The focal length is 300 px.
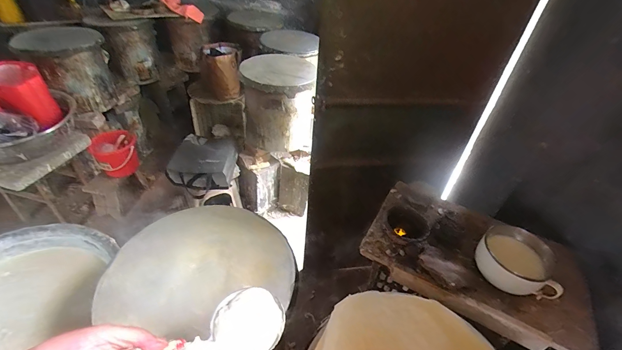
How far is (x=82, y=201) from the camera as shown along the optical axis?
72.44 inches

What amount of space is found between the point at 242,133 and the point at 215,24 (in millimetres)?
828

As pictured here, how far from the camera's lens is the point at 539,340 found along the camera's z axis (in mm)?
608

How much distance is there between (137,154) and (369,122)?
141.6 centimetres

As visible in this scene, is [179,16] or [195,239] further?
[179,16]

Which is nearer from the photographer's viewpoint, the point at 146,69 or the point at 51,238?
the point at 51,238

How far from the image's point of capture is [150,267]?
2.107 feet

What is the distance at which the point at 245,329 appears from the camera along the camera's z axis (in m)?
0.399

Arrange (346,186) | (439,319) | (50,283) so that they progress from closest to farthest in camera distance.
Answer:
(439,319), (50,283), (346,186)

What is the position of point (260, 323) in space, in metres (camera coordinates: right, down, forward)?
(-0.068, 0.201, 0.404)

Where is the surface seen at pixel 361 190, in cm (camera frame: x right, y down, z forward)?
(23.2, 7.0, 136.7)

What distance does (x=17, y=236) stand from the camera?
888mm

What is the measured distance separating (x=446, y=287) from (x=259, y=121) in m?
1.266

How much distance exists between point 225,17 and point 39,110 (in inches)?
47.07

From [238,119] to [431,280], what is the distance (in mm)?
1925

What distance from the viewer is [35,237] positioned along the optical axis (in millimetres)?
900

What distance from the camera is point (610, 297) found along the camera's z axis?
0.668m

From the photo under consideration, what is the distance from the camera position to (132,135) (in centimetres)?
176.1

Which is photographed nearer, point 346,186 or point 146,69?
point 346,186

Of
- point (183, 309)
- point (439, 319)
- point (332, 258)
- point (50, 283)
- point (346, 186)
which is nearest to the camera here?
point (439, 319)

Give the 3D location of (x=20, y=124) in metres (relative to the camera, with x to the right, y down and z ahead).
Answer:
(-1.246, -0.218, 1.295)

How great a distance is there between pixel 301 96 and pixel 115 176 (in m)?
1.237

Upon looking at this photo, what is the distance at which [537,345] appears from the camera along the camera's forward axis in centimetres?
61.3
